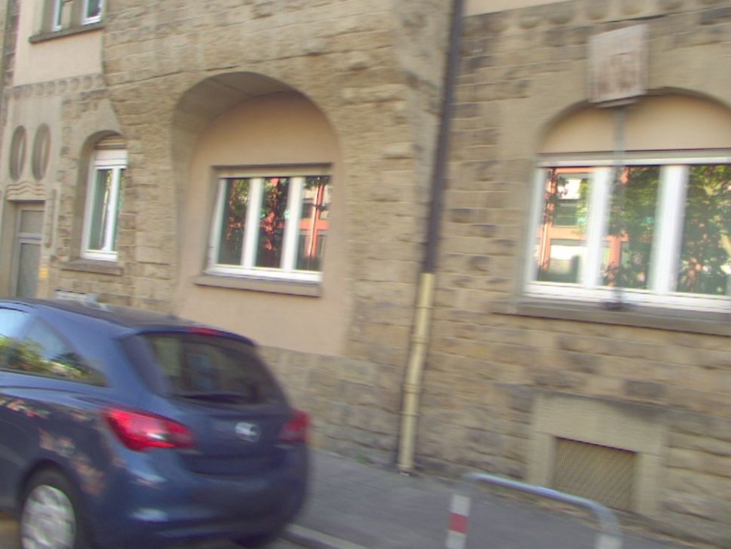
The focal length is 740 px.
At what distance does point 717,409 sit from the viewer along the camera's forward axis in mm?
6117

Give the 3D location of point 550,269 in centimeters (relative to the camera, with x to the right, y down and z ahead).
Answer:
(192, -5, 774)

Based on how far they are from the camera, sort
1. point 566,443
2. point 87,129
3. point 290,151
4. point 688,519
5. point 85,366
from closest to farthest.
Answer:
1. point 85,366
2. point 688,519
3. point 566,443
4. point 290,151
5. point 87,129

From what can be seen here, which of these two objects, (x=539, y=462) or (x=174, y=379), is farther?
(x=539, y=462)

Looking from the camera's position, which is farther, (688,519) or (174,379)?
(688,519)

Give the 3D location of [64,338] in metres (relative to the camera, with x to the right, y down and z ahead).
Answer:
(-1.71, 0.35, 4.20)

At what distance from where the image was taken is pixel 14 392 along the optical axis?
13.8ft

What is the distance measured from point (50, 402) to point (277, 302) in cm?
486

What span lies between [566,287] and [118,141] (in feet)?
24.7

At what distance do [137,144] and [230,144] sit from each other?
4.48 ft

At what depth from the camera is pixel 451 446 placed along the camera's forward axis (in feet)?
24.4

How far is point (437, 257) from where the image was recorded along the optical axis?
781 cm

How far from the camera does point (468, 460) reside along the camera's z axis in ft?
24.0

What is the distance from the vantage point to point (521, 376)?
7148mm

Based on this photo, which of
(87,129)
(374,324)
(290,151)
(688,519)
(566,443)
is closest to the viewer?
(688,519)

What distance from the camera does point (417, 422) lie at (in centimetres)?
766

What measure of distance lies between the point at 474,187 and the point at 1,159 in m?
9.27

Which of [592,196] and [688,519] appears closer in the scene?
[688,519]

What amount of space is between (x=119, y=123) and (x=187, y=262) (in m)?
2.00

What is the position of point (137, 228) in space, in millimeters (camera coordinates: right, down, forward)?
(-3141, -594, 10304)

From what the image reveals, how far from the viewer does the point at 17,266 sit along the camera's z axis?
42.6 ft

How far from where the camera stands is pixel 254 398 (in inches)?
175

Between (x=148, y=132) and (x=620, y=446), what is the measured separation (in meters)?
6.83
